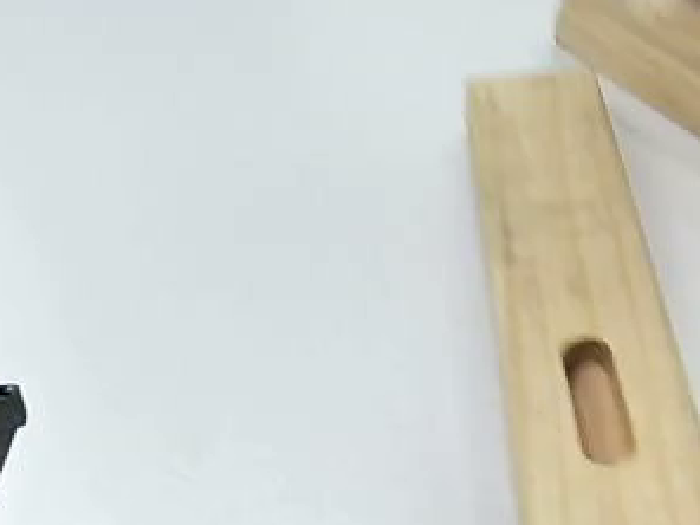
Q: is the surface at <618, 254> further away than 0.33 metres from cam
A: no
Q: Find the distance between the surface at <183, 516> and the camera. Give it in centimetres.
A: Estimated at 16.0 centimetres.
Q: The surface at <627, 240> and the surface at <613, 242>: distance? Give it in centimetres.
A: Best guess: 0.4 centimetres.
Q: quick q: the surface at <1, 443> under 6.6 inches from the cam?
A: yes
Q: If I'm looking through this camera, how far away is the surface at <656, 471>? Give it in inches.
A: 5.0 inches, roughly.
